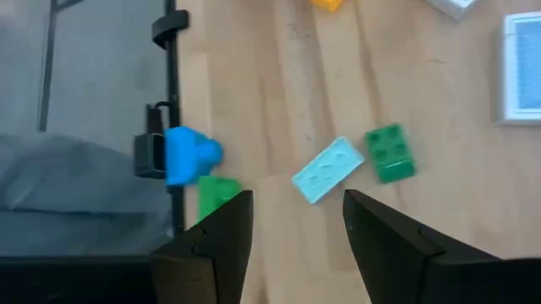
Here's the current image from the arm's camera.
How far do the fingertips need to slide left or right to match up with the green brick at x=390, y=151? A rough figure will do. Answer: 93 millimetres to the right
Project the fingertip-to-green brick at x=390, y=151 vector onto the approach axis: how long is it? A rough figure will do. Answer: 127 millimetres
